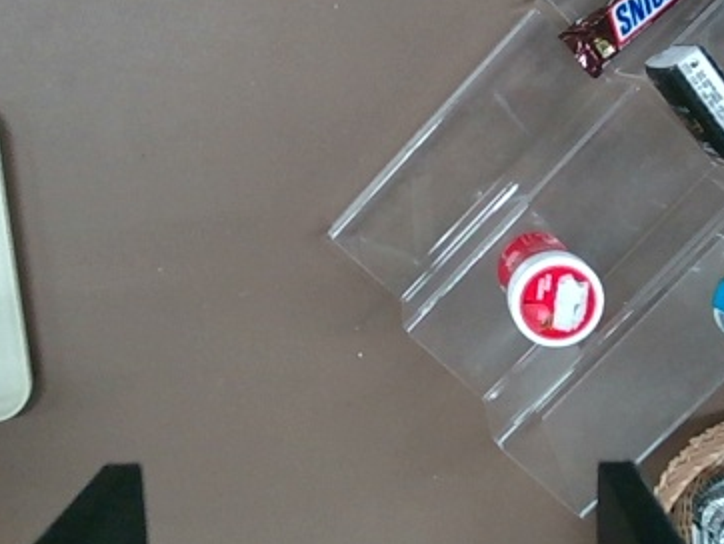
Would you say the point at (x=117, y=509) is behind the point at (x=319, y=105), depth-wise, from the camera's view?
No.

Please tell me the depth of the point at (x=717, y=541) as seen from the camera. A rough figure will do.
59cm.

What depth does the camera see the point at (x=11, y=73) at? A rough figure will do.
61cm.

